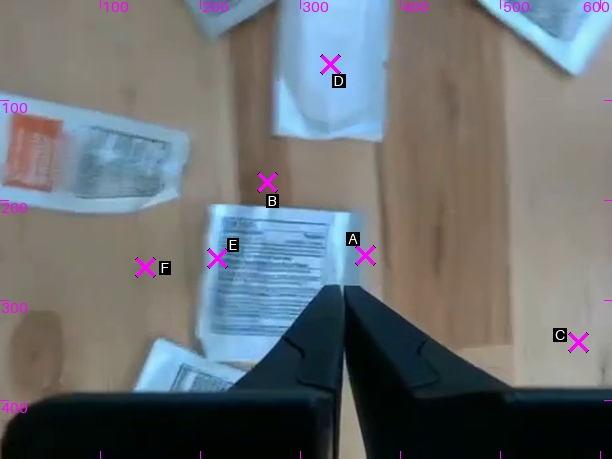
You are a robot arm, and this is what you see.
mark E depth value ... 5.1 inches.
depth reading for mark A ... 5.2 inches.
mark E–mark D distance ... 2.7 inches.
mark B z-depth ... 5.1 inches.
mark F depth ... 5.0 inches.
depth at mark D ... 5.0 inches.
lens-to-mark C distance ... 5.5 inches.
